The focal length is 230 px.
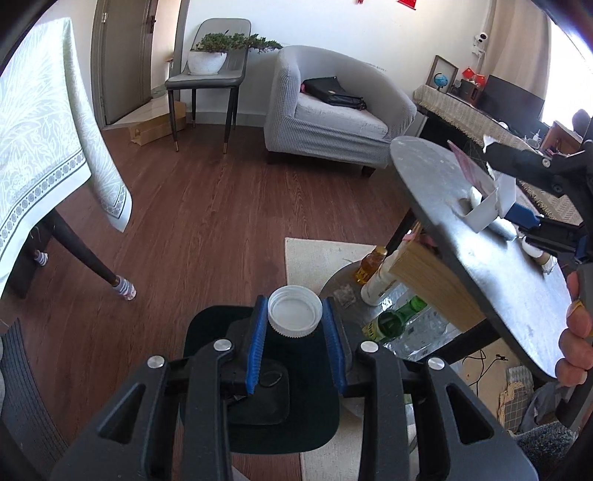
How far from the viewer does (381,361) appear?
67mm

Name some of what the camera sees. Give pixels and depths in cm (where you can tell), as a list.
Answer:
- grey armchair [333, 111]: 90.9 cm
- cloth-covered table [41, 129]
- plant [207, 61]: 83.5 cm
- white plastic bottle cap [294, 311]: 12.7 cm
- black trash bin [259, 388]

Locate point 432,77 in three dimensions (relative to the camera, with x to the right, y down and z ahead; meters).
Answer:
(1.037, -1.264, 1.120)

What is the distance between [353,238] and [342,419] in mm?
671

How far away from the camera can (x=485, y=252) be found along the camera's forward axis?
0.515ft

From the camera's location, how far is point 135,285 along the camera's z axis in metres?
0.579

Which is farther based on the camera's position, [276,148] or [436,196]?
[276,148]

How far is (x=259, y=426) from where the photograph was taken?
16.07 inches

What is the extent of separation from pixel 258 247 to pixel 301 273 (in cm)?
17.4

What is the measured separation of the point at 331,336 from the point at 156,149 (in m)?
1.463

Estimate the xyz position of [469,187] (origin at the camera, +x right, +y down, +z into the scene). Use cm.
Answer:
(26.2, -8.6, 26.0)

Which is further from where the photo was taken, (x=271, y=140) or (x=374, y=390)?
(x=271, y=140)

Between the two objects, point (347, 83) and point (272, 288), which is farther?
point (347, 83)

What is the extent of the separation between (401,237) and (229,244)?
54.3 cm

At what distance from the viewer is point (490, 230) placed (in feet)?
0.623

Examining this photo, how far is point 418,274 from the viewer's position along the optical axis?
0.308m

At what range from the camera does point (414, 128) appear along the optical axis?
1326 mm

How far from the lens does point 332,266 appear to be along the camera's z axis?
78.3 centimetres
